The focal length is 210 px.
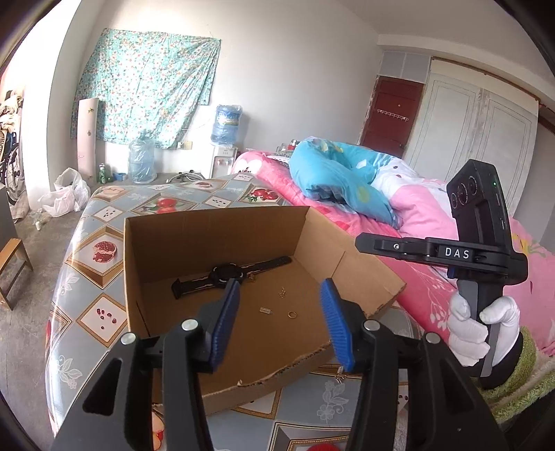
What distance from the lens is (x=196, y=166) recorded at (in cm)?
204.9

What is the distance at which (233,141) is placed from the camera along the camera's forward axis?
6.323 feet

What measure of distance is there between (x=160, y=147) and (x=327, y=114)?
2.012m

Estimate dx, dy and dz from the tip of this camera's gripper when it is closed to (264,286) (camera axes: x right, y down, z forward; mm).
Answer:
(-21, 51, 210)

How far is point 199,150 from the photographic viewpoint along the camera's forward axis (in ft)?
6.433

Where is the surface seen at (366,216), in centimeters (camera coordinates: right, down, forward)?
(29.1, -5.8, 65.5)

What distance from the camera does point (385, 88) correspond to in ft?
7.383

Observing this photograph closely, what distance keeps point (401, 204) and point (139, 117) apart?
2.091 meters

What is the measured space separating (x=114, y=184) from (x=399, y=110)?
3451 mm

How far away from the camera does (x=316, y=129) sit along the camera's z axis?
244.4 centimetres

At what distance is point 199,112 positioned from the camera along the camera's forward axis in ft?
5.643

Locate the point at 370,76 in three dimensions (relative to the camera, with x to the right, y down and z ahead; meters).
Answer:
(1.329, -2.257, 2.237)

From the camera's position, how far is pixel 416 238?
0.481ft

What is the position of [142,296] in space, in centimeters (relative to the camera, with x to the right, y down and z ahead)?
(-18.6, 8.5, 24.0)

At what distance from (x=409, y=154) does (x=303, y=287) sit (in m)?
2.811

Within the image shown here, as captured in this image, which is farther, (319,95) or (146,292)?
(319,95)

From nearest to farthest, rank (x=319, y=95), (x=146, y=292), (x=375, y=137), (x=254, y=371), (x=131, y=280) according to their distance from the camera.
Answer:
1. (x=131, y=280)
2. (x=254, y=371)
3. (x=146, y=292)
4. (x=319, y=95)
5. (x=375, y=137)

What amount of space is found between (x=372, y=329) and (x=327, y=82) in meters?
2.817

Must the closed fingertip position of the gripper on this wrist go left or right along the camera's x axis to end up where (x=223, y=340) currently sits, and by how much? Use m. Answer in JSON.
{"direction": "left", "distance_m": 0.022}

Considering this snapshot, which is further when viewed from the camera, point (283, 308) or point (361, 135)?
point (361, 135)

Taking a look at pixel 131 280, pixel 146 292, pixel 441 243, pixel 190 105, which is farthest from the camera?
pixel 190 105

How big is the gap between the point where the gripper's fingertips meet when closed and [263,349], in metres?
0.159

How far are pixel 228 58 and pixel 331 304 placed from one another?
227.7cm

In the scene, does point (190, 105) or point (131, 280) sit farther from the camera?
point (190, 105)

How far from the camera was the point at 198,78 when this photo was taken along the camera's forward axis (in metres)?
1.510

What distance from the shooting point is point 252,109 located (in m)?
1.928

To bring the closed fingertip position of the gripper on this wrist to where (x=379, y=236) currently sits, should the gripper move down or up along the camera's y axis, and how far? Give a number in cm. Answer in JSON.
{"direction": "up", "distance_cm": 3.3}
